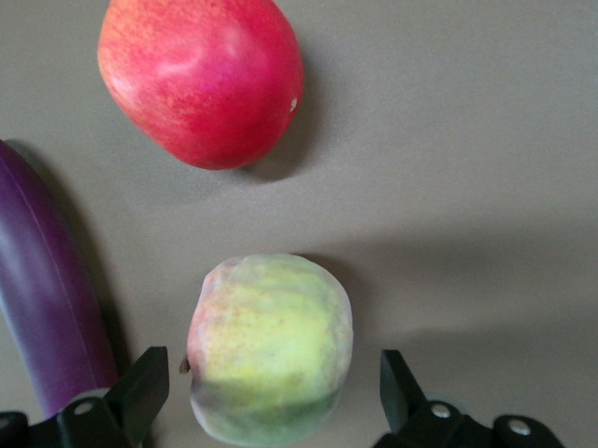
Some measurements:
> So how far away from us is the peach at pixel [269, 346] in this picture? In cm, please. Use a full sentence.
The peach at pixel [269, 346] appears at a camera distance of 12.7 cm.
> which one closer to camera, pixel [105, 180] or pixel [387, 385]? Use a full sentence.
Measured from the camera, the closer of pixel [105, 180] and pixel [387, 385] is pixel [387, 385].
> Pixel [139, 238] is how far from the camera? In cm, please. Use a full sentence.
From the lens, pixel [139, 238] is about 20.2 cm away.
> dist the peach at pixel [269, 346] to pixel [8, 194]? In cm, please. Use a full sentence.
Taking depth into account, the peach at pixel [269, 346] and pixel [8, 194] are 14.9 cm apart.
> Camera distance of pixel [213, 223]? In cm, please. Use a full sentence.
Relative to the camera, pixel [213, 223] sits at a depth of 19.4 cm.
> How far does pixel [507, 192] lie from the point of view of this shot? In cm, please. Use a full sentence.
The estimated depth of pixel [507, 192] from the camera is 16.7 cm.
